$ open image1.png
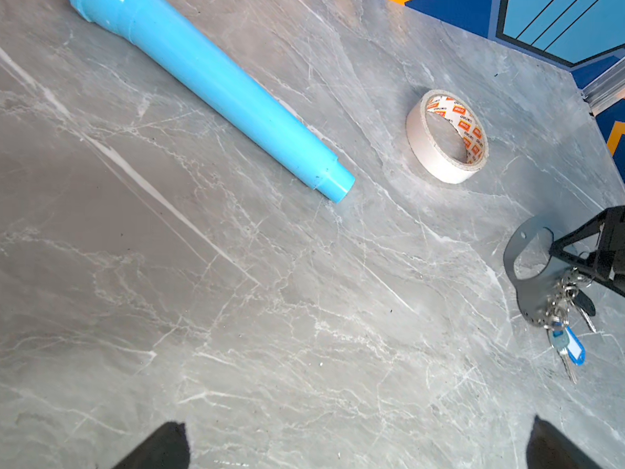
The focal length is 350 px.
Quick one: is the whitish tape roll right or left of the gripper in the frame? right
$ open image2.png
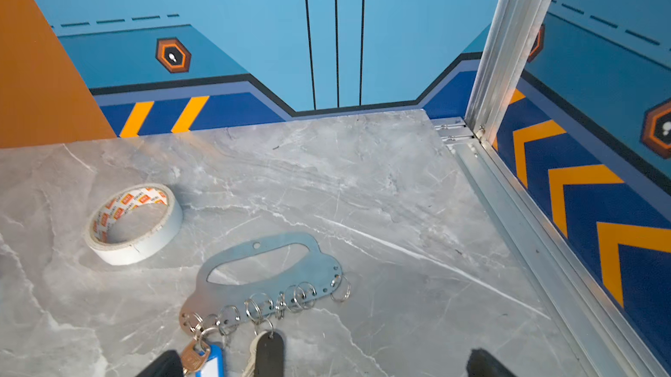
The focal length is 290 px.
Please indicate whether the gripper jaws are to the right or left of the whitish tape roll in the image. right
